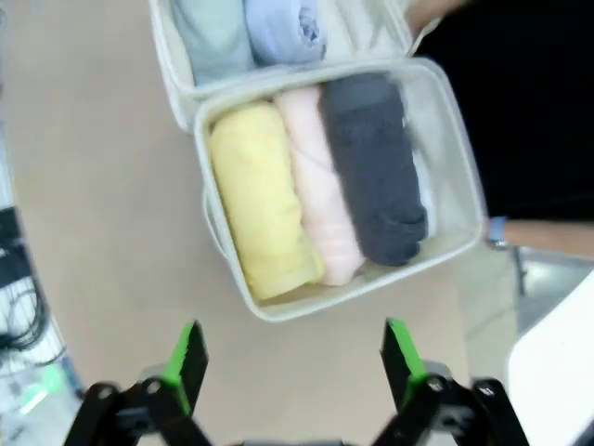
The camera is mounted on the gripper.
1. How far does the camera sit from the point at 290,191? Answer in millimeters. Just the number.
355
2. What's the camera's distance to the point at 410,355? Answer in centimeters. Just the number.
11.6
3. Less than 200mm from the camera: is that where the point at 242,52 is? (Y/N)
N
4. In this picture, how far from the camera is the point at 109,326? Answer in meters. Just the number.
0.393
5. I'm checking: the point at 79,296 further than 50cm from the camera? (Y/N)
N
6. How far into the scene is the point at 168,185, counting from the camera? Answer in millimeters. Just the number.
406
